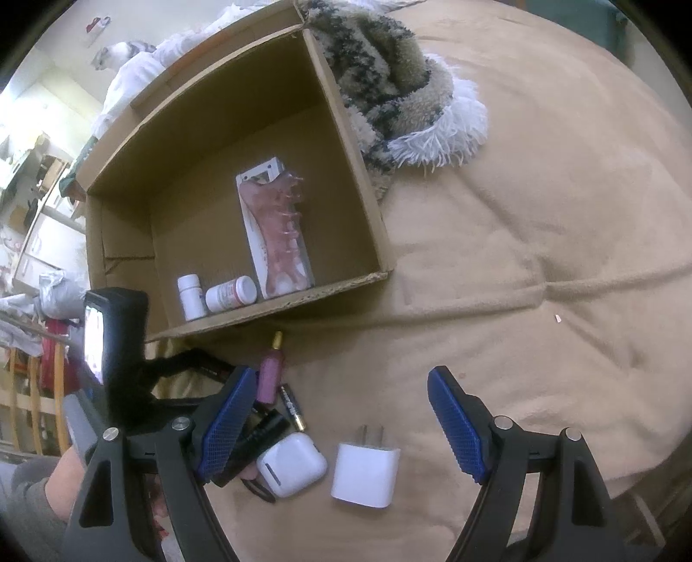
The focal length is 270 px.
1. For this image, determine the depth of the spot at pixel <493, 203>. Answer in a sentence.
The camera sees the spot at pixel <493, 203> at a depth of 19.3 centimeters.
2. For this image, determine the depth of the spot at pixel <515, 238>. Answer in a sentence.
The camera sees the spot at pixel <515, 238> at a depth of 17.9 centimeters.
3. For this image, determine the depth of the spot at pixel <293, 156>. Answer in a sentence.
The camera sees the spot at pixel <293, 156> at a depth of 21.9 centimeters.
4. For this image, determine the depth of the spot at pixel <331, 435>. Answer in a sentence.
The camera sees the spot at pixel <331, 435> at a depth of 18.4 centimeters.
